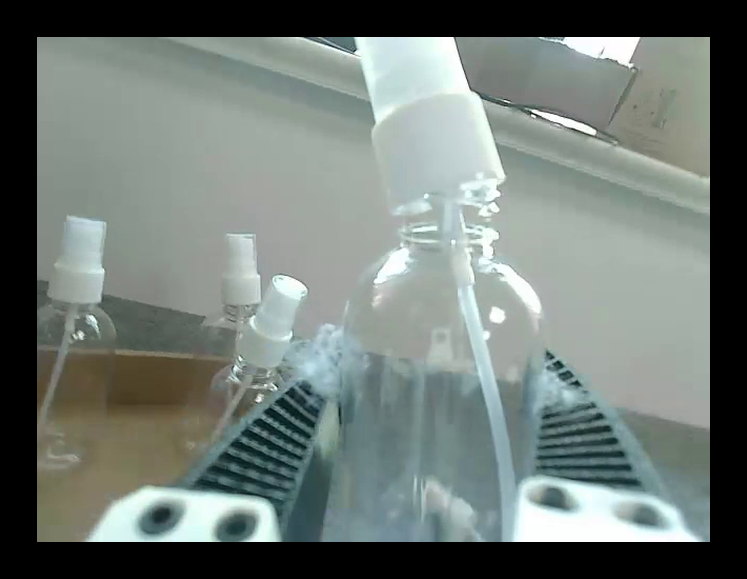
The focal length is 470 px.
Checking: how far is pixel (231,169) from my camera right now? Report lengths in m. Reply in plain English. Measured from the camera, pixel (231,169) is 0.42 metres away.
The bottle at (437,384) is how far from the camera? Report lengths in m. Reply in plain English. In camera coordinates, the bottle at (437,384) has a depth of 0.10 metres.
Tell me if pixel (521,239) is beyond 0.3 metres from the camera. Yes
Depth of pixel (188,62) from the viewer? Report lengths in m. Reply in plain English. Seen from the camera, pixel (188,62) lies at a depth of 0.38 metres.
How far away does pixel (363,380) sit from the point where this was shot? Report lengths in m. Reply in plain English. The distance between the lens and pixel (363,380) is 0.11 metres.
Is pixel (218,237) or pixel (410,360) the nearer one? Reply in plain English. Of pixel (218,237) and pixel (410,360), the shallower in depth is pixel (410,360).
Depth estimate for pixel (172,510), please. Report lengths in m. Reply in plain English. The depth at pixel (172,510) is 0.08 metres.
